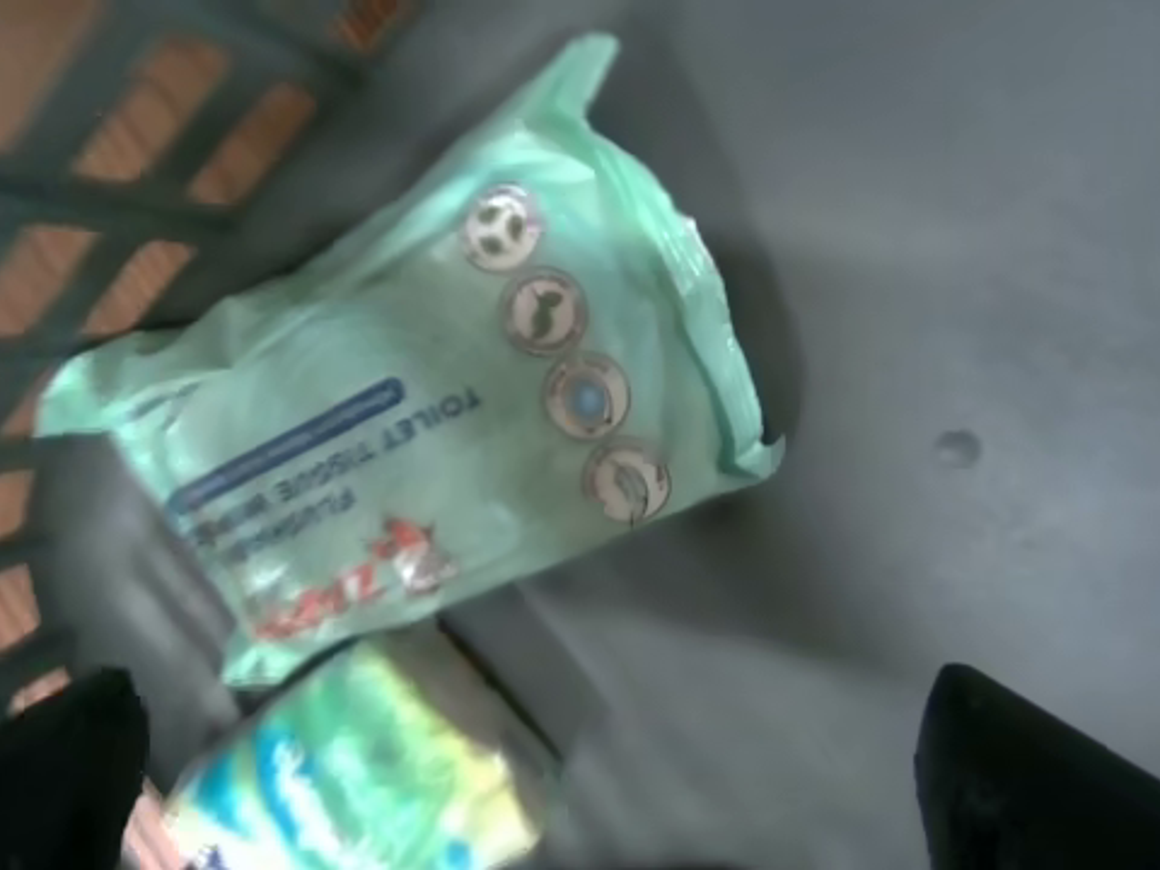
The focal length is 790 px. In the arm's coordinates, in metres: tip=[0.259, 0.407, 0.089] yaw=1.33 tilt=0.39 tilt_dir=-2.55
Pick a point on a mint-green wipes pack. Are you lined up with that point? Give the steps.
Mint-green wipes pack: at (416, 412)
Going straight down, the gripper lands at: (584, 544)
Gap right in the picture ~ -0.024 m
Gap up in the picture ~ 0.029 m
Picture right, in the arm's axes = (cos(yaw), sin(yaw)) = (cos(1.33), sin(1.33)) = (0.238, 0.971)
Picture up, in the arm's axes = (-sin(yaw), cos(yaw)) = (-0.971, 0.238)
Move = gap right * picture right + gap up * picture up = -0.024 * (0.238, 0.971) + 0.029 * (-0.971, 0.238) = (-0.034, -0.016) m
New position = tip + move = (0.259, 0.407) + (-0.034, -0.016) = (0.225, 0.391) m
Length of the move = sqrt((-0.034)**2 + (-0.016)**2) = 0.038 m
Lined up (within 0.02 m)? 0.038 >= 0.02, so no
